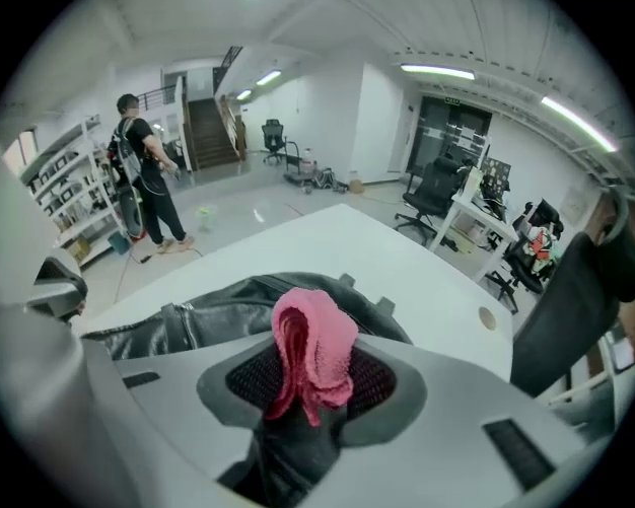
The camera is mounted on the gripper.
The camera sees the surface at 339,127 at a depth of 2.4 m.
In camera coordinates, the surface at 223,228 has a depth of 1.7 m.
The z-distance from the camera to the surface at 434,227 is 1.9 m.
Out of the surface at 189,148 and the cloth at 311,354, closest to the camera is the cloth at 311,354.
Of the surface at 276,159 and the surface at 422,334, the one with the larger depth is the surface at 276,159.
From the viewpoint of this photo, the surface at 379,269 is 0.3 m away.
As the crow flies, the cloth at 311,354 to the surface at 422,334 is 0.2 m.
